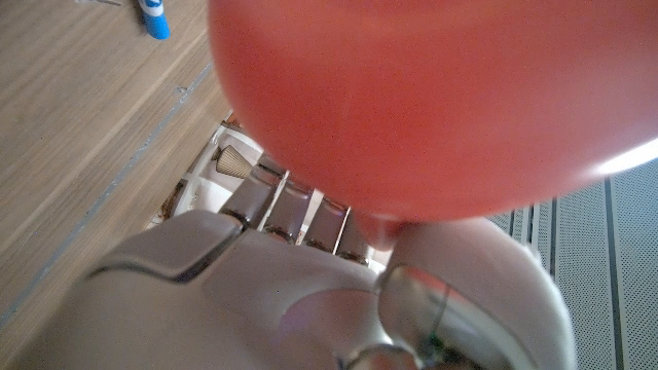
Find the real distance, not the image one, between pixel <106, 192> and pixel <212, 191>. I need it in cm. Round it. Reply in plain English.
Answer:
The actual distance between pixel <106, 192> and pixel <212, 191> is close to 29 cm.
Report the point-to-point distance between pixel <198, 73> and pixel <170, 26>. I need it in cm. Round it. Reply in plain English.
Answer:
The straight-line distance between pixel <198, 73> and pixel <170, 26> is 12 cm.
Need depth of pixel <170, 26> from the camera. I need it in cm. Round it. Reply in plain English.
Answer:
The range from the camera to pixel <170, 26> is 25 cm.
